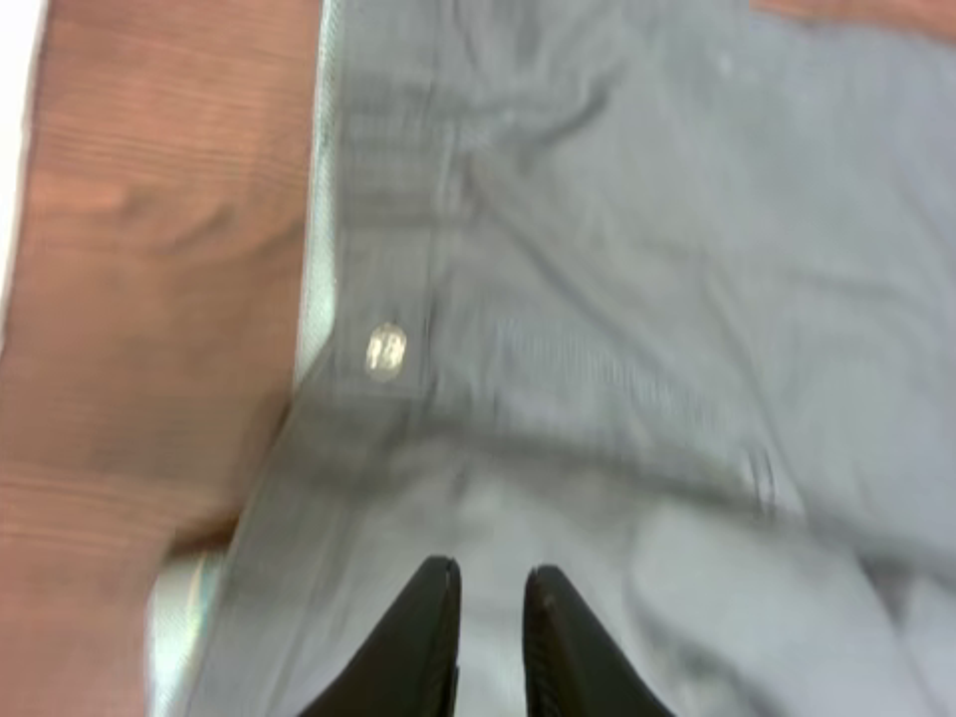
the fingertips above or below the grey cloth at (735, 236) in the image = below
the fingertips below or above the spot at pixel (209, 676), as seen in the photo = above
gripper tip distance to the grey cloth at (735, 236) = 237 mm
